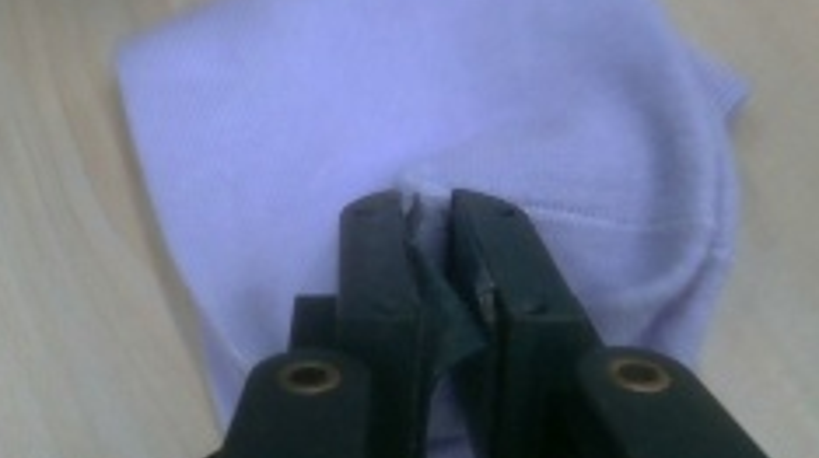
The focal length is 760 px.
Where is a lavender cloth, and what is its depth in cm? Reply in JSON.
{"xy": [456, 57], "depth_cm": 10.6}
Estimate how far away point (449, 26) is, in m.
0.108
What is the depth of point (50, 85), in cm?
14.3
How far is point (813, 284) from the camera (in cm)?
12.4
